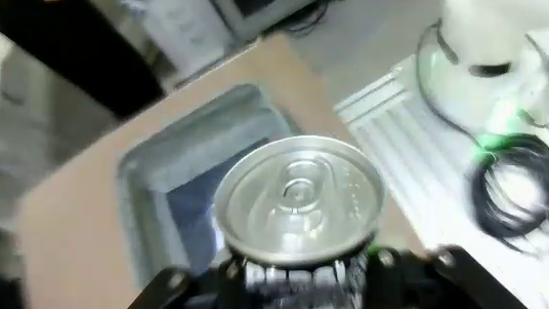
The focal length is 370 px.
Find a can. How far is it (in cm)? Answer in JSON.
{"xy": [300, 203], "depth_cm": 10.6}
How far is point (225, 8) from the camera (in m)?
1.53
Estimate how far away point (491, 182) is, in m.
0.49
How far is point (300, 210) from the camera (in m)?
0.10
